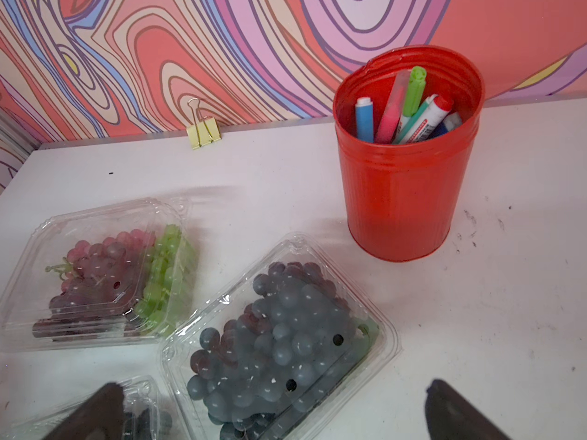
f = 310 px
After mirroring the image left-to-right, is the red cup on the right or left side?
left
Which image direction, left or right, takes a centred tool away from the red cup?
left
